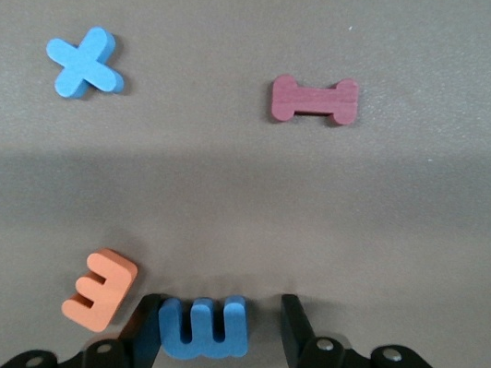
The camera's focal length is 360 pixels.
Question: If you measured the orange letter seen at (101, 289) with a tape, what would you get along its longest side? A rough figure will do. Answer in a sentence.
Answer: The longest measurement of the orange letter seen at (101, 289) is around 3 centimetres.

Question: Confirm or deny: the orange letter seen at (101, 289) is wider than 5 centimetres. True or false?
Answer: false

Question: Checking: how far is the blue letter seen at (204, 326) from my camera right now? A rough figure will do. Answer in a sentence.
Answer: Relative to the camera, the blue letter seen at (204, 326) sits at a depth of 14 centimetres.

